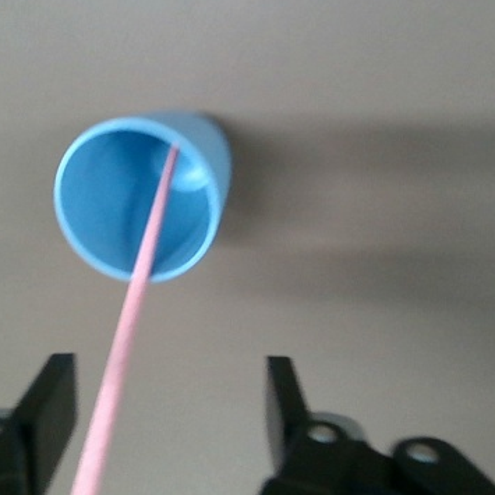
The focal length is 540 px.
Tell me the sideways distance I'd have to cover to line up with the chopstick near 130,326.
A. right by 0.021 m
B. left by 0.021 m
B
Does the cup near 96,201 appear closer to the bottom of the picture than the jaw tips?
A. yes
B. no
B
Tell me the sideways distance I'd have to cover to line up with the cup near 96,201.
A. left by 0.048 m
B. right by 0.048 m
A
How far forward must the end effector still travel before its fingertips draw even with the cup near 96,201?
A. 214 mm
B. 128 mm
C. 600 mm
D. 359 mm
B
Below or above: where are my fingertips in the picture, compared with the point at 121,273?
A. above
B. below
B
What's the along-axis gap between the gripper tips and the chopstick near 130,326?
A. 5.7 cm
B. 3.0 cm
A
